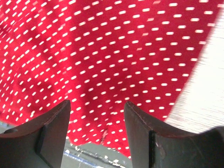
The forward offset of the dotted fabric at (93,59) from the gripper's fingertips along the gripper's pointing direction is 7 cm.
